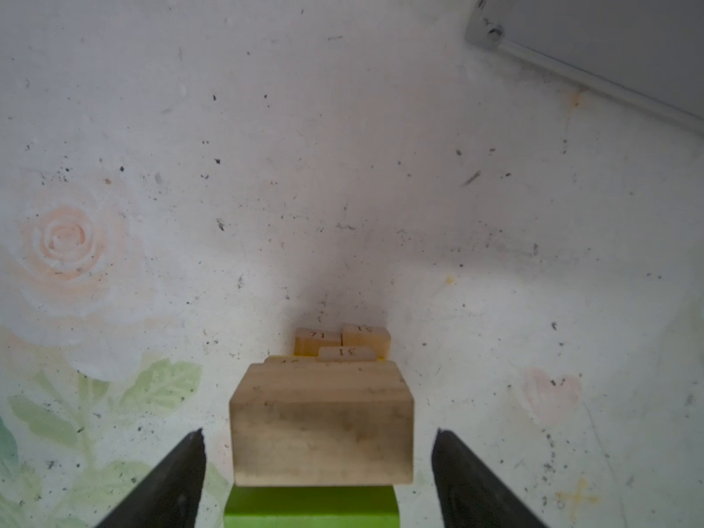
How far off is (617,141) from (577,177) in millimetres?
24

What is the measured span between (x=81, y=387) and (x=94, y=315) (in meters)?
0.043

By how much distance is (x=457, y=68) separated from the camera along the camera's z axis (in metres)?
0.157

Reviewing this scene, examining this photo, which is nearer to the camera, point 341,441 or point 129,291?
point 341,441

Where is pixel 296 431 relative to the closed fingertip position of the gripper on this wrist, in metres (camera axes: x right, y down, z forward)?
(-0.006, -0.005, 0.000)

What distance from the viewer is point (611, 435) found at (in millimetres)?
185

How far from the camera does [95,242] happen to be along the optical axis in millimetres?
148

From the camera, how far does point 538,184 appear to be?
16.6cm

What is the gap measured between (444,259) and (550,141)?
0.075 meters

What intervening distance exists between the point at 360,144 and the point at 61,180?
0.523 feet

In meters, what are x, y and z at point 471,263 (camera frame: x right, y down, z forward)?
(0.063, 0.001, 0.167)

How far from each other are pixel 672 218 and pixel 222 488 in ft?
0.941

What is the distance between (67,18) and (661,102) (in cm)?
28.5

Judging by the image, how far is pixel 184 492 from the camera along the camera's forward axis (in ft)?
0.232

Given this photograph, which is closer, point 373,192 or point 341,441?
point 341,441

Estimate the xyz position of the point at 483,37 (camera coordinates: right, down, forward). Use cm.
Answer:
(5.9, -9.7, 14.9)

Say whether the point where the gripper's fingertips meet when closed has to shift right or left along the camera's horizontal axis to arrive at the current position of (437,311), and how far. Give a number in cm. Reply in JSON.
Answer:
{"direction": "right", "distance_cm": 5.7}

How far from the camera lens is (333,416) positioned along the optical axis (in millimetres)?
92

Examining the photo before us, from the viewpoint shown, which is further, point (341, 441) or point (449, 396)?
point (449, 396)

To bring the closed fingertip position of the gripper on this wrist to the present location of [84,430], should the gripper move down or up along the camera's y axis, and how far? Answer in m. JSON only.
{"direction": "down", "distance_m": 0.039}

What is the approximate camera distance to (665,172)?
0.561ft

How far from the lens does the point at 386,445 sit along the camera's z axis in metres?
0.094

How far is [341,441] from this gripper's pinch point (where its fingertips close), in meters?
0.008

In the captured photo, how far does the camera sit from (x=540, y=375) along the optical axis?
17.7 centimetres

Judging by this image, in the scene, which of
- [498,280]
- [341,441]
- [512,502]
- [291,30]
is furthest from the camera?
[498,280]

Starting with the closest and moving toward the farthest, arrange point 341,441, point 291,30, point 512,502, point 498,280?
point 512,502 < point 341,441 < point 291,30 < point 498,280

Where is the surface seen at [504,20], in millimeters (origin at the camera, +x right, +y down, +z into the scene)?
(63, -96, 139)
